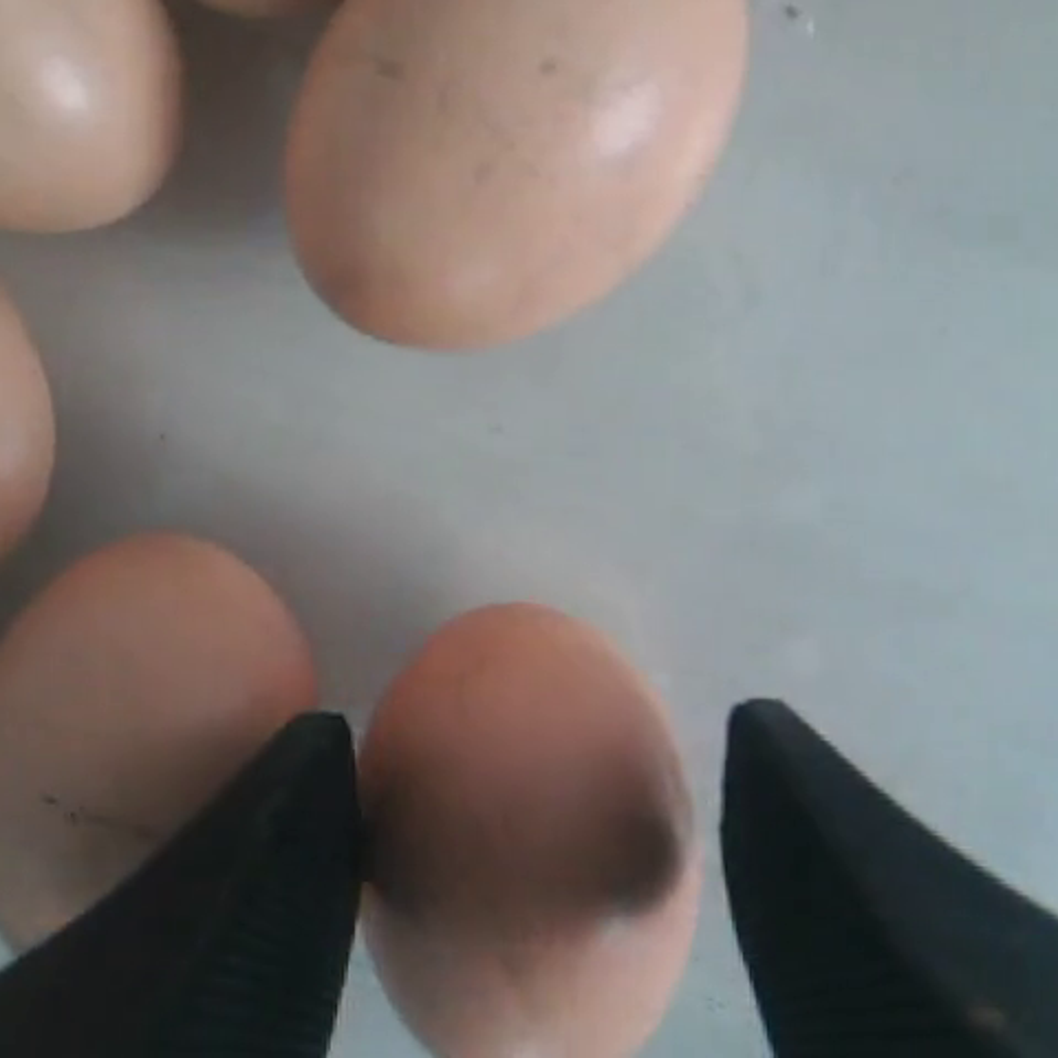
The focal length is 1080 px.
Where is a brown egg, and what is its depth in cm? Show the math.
Location: (525, 803)
Opposite edges: (371, 836), (690, 827)
Size in the image = sqrt((690 - 371)**2 + (836 - 827)**2) = 319 px
Physical size ~ 3.5 cm
Distance = focal length * physical size / size in the image = 1080 * 3.5 / 319 = 11.8 cm
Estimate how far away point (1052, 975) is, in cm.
6.8
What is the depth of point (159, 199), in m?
0.15
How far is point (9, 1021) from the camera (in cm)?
6.5
